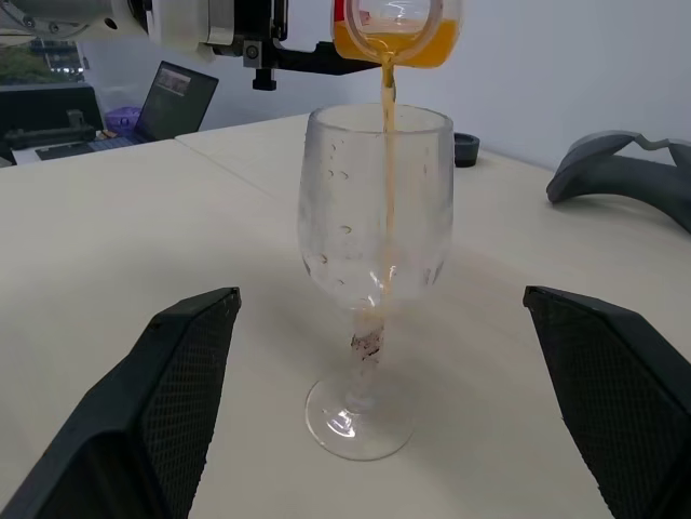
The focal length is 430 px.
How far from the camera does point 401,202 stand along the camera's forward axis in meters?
0.170

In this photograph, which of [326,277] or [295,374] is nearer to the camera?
[326,277]

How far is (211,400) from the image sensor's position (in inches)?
3.23

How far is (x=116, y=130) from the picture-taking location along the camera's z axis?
3.623ft

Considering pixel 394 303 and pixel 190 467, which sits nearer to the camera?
pixel 190 467

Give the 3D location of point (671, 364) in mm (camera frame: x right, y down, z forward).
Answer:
(51, 16, 64)

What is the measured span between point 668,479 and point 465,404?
8.13 inches

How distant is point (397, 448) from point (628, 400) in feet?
0.605

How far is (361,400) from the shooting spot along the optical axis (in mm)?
255

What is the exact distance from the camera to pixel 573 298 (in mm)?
86

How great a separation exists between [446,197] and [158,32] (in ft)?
0.619

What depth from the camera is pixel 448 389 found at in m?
0.267

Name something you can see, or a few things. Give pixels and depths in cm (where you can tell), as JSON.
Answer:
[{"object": "clear stemmed wine glass", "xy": [373, 270]}, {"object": "orange-yellow drink", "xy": [390, 161], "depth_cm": 16.1}]

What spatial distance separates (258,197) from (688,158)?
0.464 m

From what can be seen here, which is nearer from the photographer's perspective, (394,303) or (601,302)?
(601,302)

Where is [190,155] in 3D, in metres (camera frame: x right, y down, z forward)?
(-0.228, -0.158, 0.644)

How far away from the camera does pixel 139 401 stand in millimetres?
59

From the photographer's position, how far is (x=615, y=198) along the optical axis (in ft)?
1.784
